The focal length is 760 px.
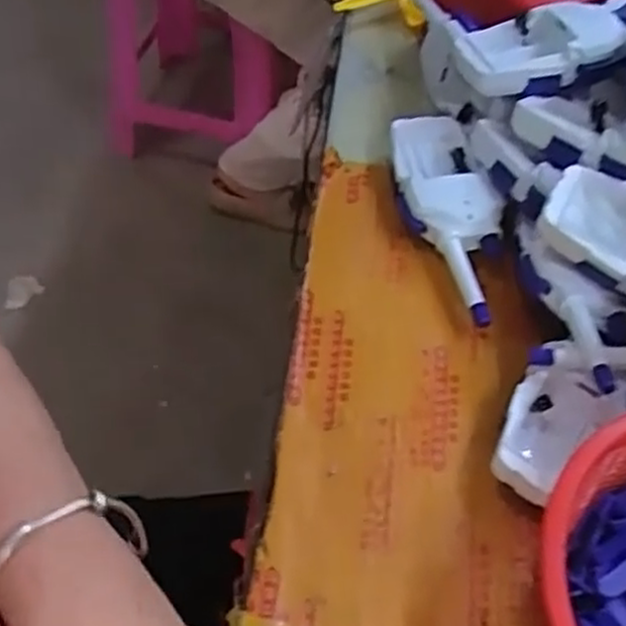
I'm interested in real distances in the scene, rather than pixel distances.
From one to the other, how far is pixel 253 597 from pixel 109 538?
0.113 m

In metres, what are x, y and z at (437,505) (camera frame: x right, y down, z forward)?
(0.065, 0.101, 0.402)

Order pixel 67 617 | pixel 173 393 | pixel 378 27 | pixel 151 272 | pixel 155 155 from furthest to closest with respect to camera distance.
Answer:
pixel 155 155 > pixel 151 272 > pixel 173 393 > pixel 378 27 > pixel 67 617

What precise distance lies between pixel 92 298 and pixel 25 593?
112.3cm

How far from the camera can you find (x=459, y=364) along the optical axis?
45.8 centimetres

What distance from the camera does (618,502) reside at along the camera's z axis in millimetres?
376

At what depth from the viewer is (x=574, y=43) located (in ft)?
1.552

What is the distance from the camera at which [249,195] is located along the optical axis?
1400mm

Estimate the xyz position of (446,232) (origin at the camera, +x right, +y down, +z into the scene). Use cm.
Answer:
(8.4, -5.1, 48.0)

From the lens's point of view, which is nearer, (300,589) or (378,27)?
(300,589)

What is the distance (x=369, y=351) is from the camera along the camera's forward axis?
0.457 metres

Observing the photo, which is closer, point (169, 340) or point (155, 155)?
point (169, 340)

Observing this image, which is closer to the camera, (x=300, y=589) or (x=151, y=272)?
(x=300, y=589)

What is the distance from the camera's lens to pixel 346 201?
0.529m

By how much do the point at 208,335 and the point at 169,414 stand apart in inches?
6.01

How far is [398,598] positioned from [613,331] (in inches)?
7.63

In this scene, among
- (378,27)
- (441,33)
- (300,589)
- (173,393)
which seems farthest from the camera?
(173,393)

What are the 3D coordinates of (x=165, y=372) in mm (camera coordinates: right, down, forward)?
(-236, 96, 1229)

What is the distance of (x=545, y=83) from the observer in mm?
493

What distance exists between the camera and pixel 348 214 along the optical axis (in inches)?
20.64

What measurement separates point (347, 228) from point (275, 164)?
2.733 feet

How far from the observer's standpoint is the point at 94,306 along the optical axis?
4.318ft

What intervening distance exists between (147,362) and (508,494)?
2.996 feet
